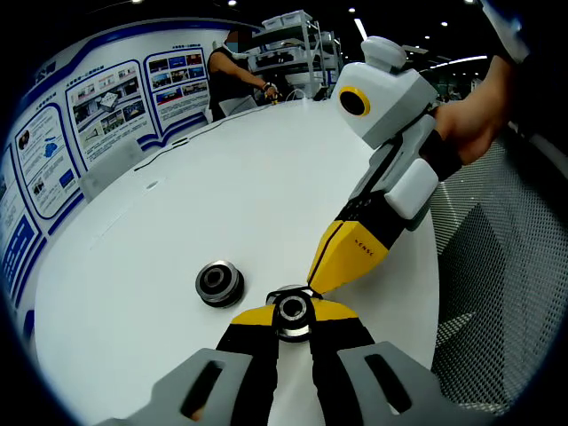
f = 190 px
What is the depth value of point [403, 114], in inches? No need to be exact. From the lens, point [403, 114] is about 4 inches away.
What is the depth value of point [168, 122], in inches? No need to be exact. From the lens, point [168, 122] is about 68 inches away.
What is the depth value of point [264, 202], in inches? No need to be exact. From the lens, point [264, 202] is about 10 inches away.
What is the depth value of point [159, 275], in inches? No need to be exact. From the lens, point [159, 275] is about 7 inches away.
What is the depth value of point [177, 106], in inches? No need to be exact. From the lens, point [177, 106] is about 70 inches away.
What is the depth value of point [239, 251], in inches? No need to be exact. From the lens, point [239, 251] is about 8 inches away.
